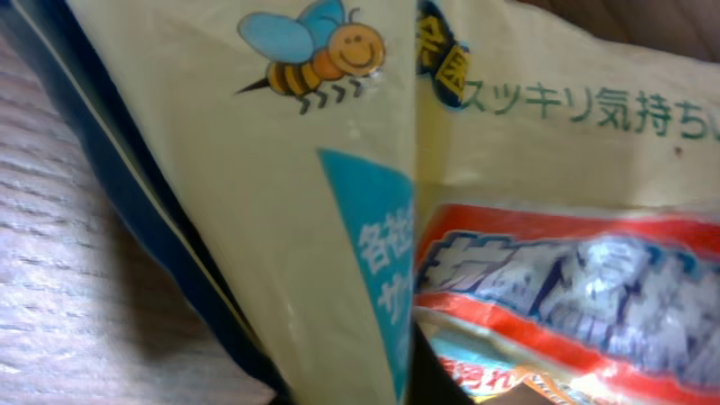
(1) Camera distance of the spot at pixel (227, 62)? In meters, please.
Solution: roughly 0.074 meters
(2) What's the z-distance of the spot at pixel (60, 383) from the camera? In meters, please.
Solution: roughly 0.079 meters
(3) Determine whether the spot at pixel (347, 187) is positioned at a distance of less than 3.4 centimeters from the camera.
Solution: no
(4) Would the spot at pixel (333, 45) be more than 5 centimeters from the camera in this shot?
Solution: yes
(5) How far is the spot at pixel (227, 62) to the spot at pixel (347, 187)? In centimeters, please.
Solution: roughly 3.5 centimeters
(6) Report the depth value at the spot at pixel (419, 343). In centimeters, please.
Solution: roughly 7.2 centimeters
